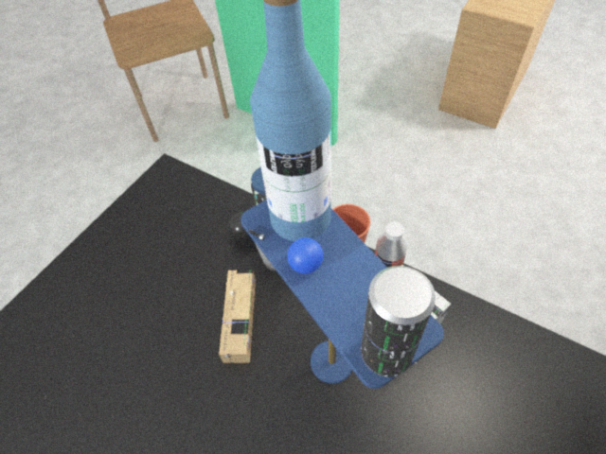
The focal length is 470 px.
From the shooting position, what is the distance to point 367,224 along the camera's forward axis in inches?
32.76

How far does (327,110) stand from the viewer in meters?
0.43

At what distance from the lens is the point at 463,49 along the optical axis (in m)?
2.12

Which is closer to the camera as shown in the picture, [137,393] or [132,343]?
[137,393]

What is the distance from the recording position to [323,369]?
78.4 centimetres

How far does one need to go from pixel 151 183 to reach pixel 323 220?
620 millimetres

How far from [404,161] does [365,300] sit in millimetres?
1805

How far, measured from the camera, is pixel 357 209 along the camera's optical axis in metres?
0.85

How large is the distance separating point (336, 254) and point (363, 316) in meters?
0.08

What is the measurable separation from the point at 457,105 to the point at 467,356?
1823mm

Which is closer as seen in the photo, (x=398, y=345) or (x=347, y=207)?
(x=398, y=345)

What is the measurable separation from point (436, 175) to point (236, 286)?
5.102 feet

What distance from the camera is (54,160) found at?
235.1 cm

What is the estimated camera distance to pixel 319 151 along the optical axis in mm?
463

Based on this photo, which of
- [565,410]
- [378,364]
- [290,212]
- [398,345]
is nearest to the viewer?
[398,345]

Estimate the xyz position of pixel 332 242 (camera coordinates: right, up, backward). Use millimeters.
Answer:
(36, -19, -570)

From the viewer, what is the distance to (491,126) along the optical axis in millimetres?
2328

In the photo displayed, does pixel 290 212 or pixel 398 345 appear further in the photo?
pixel 290 212

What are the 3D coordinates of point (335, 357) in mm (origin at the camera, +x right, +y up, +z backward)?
(53, -214, -773)

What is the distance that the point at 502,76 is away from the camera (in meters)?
2.11

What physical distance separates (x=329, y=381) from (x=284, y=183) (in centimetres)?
41.6

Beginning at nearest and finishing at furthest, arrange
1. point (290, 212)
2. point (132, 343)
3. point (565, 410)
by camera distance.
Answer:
point (290, 212), point (565, 410), point (132, 343)

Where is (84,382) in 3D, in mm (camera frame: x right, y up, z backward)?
(-368, -263, -798)
